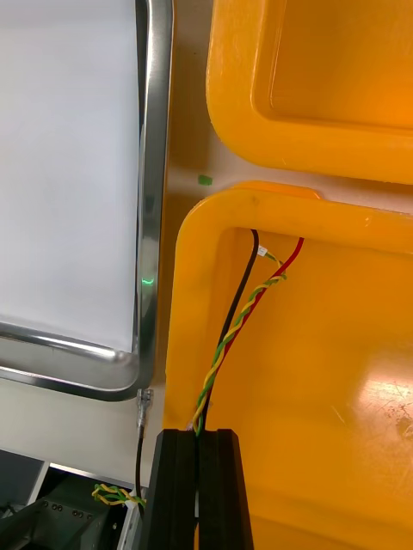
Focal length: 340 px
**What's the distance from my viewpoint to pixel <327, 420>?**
Roughly 23.6 cm.

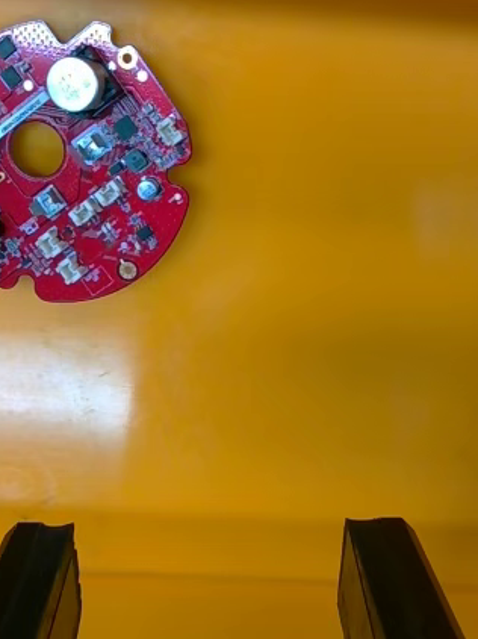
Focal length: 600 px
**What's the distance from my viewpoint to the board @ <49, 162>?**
Roughly 19.4 cm.

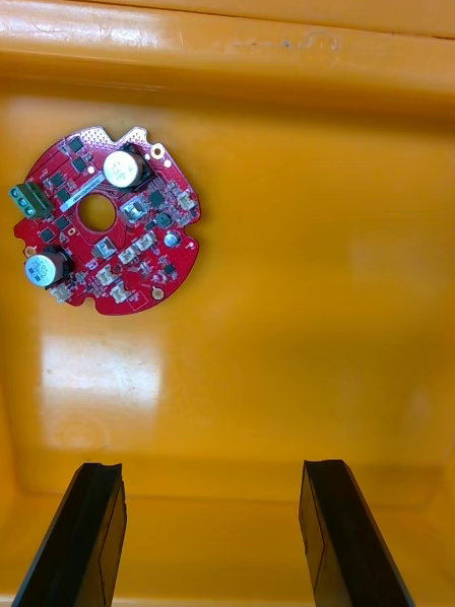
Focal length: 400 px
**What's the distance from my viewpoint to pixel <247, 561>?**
Roughly 26.5 cm.

